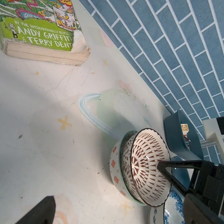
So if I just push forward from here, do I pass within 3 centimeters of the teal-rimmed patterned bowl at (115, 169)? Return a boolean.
false
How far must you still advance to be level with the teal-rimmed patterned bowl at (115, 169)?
around 3.4 inches
